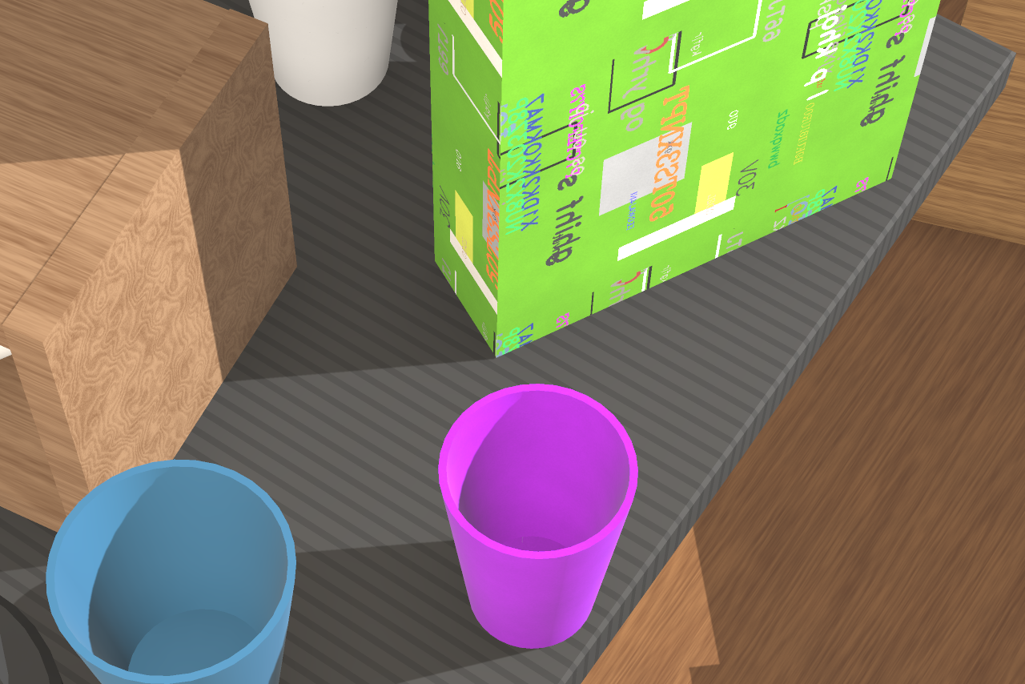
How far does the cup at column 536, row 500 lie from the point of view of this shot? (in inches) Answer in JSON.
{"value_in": 34.3}
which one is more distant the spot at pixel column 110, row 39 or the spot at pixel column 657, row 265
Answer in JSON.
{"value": "spot at pixel column 657, row 265"}
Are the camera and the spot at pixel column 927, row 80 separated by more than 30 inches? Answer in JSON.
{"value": true}
